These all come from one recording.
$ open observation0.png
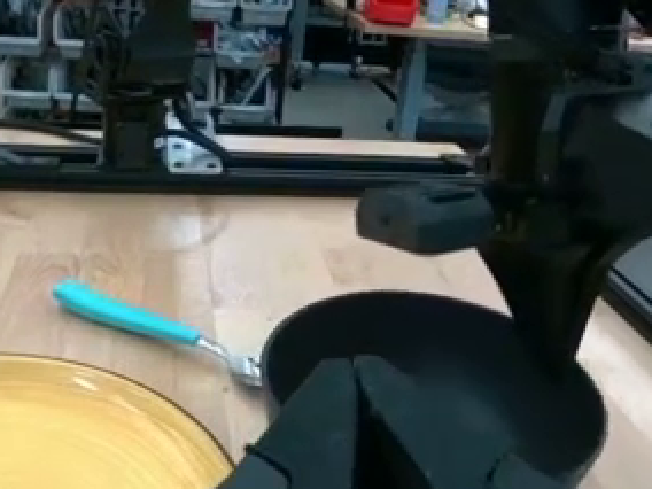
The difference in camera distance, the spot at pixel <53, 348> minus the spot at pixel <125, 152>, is -22.8 centimeters.
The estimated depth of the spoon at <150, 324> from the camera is 45.4 centimeters.
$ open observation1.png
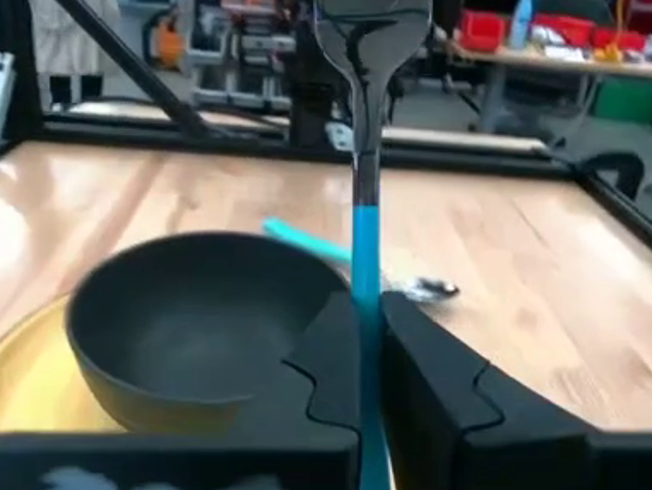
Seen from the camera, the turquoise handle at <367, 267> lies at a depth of 10.3 centimeters.
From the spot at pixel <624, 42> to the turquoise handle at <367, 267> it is 271.9 centimeters.
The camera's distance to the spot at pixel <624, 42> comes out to 234.5 centimeters.
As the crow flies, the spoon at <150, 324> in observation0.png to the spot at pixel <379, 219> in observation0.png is 20.0 centimeters.
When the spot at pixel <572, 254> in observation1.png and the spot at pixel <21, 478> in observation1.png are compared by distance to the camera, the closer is the spot at pixel <21, 478> in observation1.png.
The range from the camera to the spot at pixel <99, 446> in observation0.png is 35.0 centimeters.
